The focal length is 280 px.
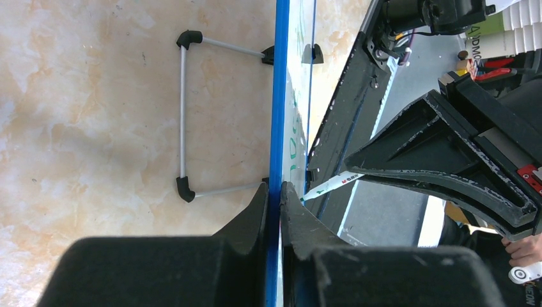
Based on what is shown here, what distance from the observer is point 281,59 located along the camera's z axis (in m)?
0.121

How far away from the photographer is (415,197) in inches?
24.77

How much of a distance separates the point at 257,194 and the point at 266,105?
0.691 feet

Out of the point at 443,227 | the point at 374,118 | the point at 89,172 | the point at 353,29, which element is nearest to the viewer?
the point at 89,172

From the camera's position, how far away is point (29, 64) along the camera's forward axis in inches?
7.20

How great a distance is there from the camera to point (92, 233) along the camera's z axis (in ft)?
0.698

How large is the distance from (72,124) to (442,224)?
2.774ft

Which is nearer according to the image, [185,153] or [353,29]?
[185,153]

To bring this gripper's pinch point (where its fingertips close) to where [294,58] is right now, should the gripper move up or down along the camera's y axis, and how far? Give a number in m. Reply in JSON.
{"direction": "up", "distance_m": 0.069}

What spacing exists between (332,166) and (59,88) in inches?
13.17

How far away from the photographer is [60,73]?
194 millimetres

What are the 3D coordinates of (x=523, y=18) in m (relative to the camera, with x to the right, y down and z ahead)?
(0.600, -0.328, 0.664)

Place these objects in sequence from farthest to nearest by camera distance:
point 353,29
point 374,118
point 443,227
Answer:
point 443,227 > point 374,118 > point 353,29

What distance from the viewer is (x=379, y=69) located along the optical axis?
0.485m

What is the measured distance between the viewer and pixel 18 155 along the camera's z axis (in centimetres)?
18.2

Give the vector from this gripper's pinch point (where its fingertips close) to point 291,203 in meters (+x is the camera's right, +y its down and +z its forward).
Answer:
(0.007, 0.001, -0.037)

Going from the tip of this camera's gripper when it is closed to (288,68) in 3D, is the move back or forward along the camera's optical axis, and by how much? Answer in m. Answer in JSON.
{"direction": "back", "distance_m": 0.022}

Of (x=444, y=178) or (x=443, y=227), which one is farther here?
(x=443, y=227)

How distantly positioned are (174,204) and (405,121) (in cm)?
21.1

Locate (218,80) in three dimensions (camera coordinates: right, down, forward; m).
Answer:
(-0.057, -0.074, 0.278)

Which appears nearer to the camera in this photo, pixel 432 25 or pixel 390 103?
pixel 432 25

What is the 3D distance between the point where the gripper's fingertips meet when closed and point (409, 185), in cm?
11.9

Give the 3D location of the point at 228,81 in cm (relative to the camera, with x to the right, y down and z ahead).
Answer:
(-4.9, -7.4, 28.6)

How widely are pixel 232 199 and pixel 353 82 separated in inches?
10.84

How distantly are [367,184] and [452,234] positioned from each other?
517mm

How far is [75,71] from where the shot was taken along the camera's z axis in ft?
0.654

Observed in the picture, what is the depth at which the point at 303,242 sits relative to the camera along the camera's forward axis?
7.4 cm
